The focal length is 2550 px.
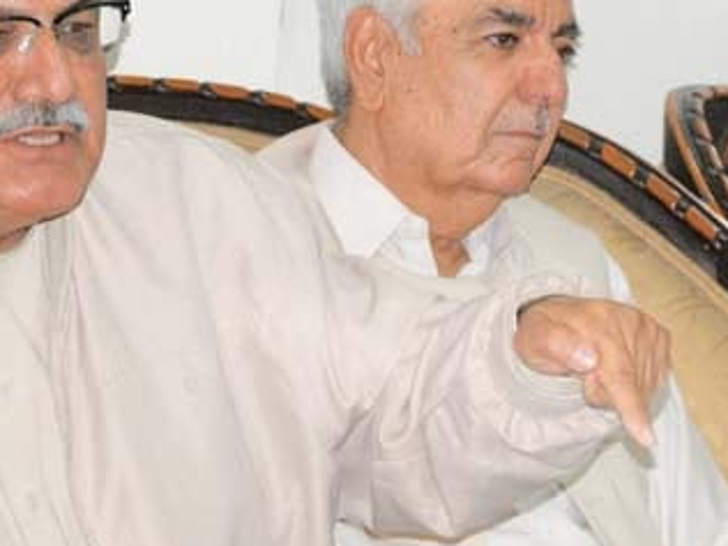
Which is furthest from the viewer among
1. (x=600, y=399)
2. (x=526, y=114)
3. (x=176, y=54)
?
(x=176, y=54)

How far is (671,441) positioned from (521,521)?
27 cm

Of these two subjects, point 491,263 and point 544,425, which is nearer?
point 544,425

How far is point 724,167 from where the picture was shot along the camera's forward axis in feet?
14.4

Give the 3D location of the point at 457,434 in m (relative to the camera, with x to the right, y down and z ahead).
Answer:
(0.11, 0.19, 2.99)

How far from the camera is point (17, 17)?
2858 millimetres

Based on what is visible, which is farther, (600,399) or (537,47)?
(537,47)

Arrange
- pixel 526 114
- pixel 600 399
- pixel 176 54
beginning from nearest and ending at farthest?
pixel 600 399, pixel 526 114, pixel 176 54

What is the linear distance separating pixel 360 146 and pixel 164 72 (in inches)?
32.2

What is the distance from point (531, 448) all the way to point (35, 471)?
1.85 feet

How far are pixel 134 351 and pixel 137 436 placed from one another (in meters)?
0.11

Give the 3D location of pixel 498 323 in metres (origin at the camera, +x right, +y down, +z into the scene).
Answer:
(0.15, 0.06, 2.93)

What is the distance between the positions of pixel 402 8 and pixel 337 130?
22cm

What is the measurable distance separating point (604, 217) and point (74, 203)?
51.7 inches

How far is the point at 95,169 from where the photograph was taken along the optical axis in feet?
9.74

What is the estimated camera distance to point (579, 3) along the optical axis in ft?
16.4

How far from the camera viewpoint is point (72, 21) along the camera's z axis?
2.92 m

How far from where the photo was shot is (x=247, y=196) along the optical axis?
3.19 m

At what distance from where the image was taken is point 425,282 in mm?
3307

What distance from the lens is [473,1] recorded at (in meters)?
3.61

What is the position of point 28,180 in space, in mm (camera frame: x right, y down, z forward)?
(-375, -103, 2869)

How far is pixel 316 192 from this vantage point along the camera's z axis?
3642mm

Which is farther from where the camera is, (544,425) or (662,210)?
(662,210)
